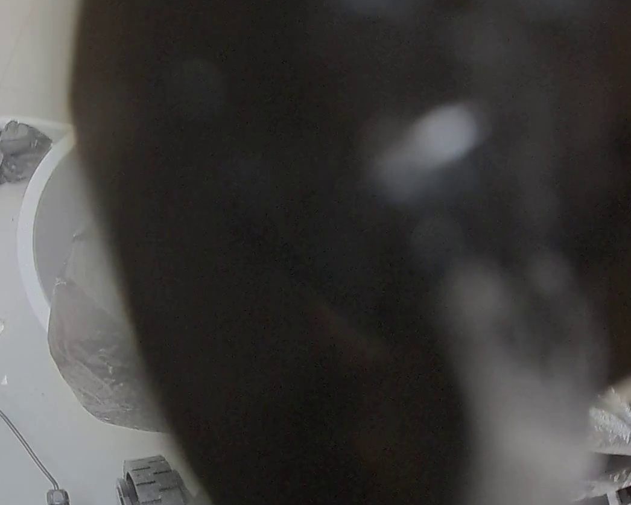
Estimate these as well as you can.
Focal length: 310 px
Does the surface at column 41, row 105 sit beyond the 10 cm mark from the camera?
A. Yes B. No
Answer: A. Yes
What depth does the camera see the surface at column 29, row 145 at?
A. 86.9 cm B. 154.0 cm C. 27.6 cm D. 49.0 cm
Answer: C. 27.6 cm
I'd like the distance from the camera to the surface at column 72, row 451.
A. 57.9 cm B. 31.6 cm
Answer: B. 31.6 cm
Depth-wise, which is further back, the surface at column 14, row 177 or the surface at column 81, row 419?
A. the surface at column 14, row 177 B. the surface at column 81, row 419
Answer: B. the surface at column 81, row 419
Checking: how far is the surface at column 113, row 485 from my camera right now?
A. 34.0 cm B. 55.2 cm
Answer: A. 34.0 cm
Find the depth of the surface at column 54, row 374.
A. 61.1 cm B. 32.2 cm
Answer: B. 32.2 cm
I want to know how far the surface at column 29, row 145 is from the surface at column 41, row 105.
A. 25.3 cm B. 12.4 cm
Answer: B. 12.4 cm
